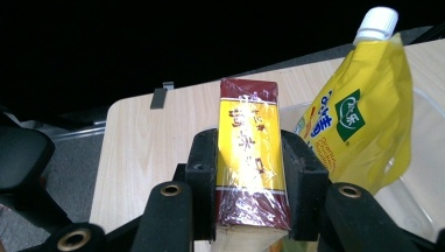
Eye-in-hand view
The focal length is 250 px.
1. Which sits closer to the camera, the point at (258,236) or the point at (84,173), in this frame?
The point at (258,236)
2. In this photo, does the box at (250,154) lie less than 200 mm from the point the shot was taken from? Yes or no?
Yes
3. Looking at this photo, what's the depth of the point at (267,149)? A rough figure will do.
86 mm
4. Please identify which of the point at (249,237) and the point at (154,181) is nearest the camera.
The point at (249,237)
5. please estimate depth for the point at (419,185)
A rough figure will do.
276 mm
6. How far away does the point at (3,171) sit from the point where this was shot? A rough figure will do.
302 mm
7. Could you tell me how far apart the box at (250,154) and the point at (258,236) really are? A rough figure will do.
26 mm
